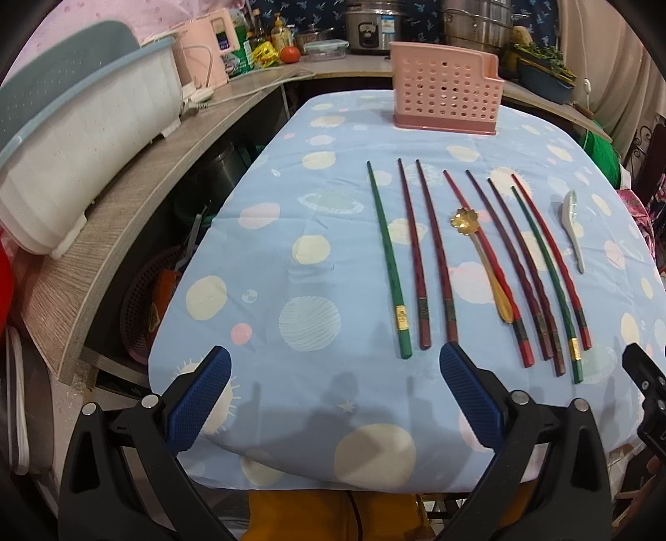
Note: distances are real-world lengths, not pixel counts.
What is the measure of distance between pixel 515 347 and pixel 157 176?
39.8 cm

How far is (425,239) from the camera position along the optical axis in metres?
0.22

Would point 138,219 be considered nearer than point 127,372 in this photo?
Yes

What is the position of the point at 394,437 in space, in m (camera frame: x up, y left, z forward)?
(-0.107, -0.039, 0.135)

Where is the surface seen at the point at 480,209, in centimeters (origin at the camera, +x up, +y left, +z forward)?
(6.4, -15.5, 23.3)

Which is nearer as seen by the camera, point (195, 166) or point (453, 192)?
point (453, 192)

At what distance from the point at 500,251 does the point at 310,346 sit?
18.8 cm

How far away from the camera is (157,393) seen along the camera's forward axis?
0.539 feet

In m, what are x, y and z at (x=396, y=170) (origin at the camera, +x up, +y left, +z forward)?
(0.119, -0.075, 0.283)

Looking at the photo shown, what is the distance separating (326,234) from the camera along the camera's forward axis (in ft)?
0.78

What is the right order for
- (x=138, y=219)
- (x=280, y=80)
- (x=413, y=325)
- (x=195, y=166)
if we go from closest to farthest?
(x=413, y=325) < (x=138, y=219) < (x=280, y=80) < (x=195, y=166)

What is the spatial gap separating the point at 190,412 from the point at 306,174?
0.932 ft

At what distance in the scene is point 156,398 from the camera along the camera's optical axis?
0.06 metres

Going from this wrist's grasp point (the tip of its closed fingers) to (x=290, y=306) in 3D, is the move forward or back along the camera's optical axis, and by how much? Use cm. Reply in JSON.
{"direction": "forward", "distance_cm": 6.8}

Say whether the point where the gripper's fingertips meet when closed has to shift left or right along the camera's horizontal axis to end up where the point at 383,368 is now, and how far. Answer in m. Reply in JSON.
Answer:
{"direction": "right", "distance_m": 0.035}

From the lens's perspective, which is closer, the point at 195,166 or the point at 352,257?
the point at 352,257

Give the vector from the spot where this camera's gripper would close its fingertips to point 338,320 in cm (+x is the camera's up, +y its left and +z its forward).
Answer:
(-0.2, -0.4, 5.7)

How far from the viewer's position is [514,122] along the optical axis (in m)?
0.36

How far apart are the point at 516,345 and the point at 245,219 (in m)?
0.28

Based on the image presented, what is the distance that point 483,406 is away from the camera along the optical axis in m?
0.07

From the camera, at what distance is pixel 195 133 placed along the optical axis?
0.30 m

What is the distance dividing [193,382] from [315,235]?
0.18 meters

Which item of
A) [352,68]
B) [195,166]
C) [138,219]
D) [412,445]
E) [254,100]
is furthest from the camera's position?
[352,68]

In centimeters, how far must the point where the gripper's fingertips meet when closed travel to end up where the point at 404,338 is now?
6.5

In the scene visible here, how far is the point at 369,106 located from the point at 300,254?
377mm

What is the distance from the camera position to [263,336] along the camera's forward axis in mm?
187

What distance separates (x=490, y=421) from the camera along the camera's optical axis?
0.197 feet
